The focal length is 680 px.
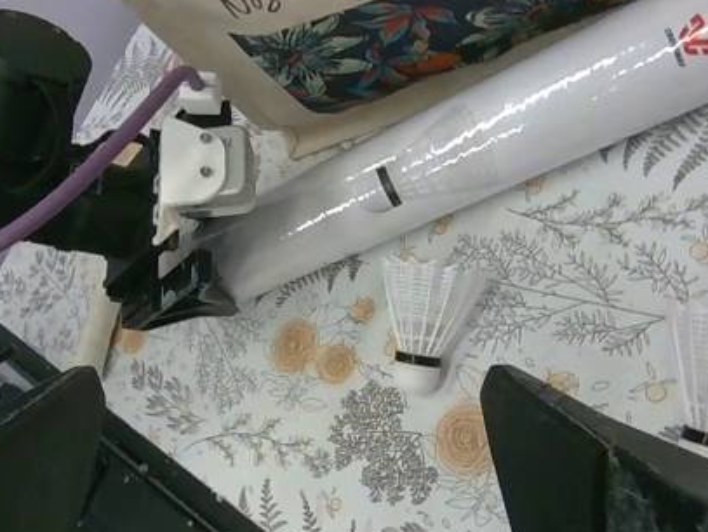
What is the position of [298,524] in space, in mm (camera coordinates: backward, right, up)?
(-410, -34, -159)

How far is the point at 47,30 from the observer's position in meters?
0.338

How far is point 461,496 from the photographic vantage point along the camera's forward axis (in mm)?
367

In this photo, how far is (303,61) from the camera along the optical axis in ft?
1.391

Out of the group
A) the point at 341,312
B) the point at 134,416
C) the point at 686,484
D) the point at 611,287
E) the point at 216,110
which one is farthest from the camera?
the point at 134,416

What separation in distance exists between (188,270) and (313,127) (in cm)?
19.9

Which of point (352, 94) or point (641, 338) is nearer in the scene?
point (641, 338)

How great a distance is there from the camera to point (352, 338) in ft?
1.477

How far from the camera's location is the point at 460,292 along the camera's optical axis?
0.387m

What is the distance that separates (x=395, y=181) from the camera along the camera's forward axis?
0.412 metres

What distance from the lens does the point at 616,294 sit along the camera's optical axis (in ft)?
1.218

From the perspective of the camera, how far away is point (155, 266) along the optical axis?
41.0 cm

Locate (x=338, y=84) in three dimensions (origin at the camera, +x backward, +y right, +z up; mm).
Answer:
(-451, -11, 118)

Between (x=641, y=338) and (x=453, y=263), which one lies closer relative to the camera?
(x=641, y=338)

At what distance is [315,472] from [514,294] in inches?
6.38

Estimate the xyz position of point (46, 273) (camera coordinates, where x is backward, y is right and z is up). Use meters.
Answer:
(-0.697, -0.326, -0.008)

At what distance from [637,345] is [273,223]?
226mm

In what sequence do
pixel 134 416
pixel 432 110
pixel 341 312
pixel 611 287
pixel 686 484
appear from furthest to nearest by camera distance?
pixel 134 416 > pixel 341 312 > pixel 432 110 > pixel 611 287 > pixel 686 484

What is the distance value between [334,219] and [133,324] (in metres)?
0.146

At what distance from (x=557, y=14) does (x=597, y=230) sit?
0.409 feet

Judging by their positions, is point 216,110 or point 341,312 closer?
point 216,110

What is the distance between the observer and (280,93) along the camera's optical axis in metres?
0.475

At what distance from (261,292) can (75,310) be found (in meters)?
0.259
